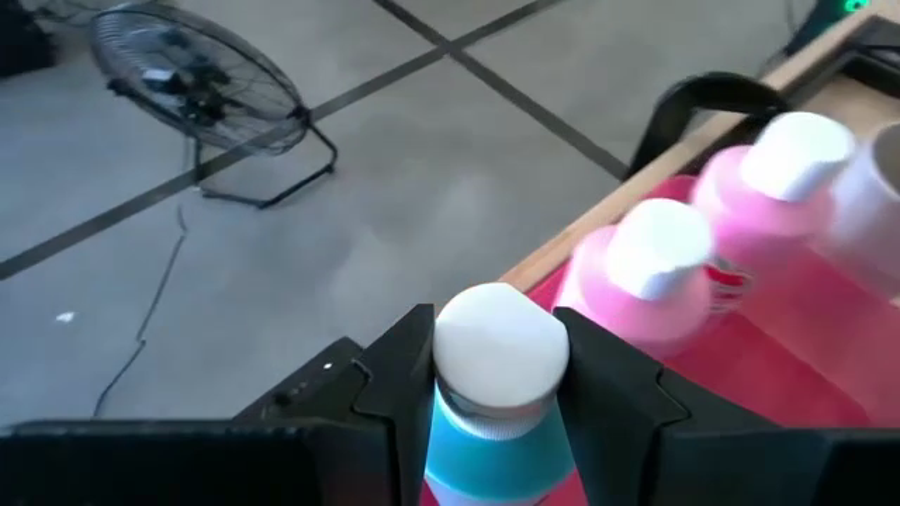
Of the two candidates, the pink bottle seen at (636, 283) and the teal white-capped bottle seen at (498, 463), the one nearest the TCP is the teal white-capped bottle.
